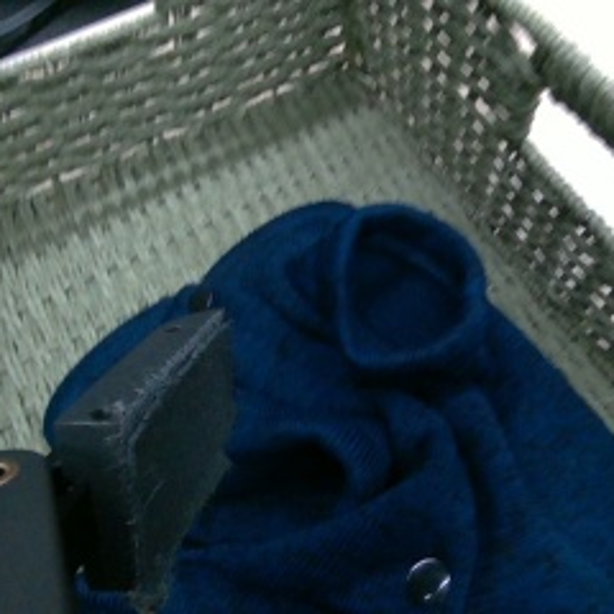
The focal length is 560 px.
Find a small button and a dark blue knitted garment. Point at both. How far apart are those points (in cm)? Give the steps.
Small button: pixel (428, 579), depth ≈ 15.4 cm
Dark blue knitted garment: pixel (413, 436), depth ≈ 17.2 cm
Difference across the image ≈ 3.6 cm
Depth difference = 17.2 - 15.4 = 1.8 cm
Total distance = √(difference across the image² + depth difference²) = √(3.6² + 1.8²) = 4.0 cm
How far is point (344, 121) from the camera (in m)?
0.300
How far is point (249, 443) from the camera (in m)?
0.184
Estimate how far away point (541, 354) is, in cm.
21.2
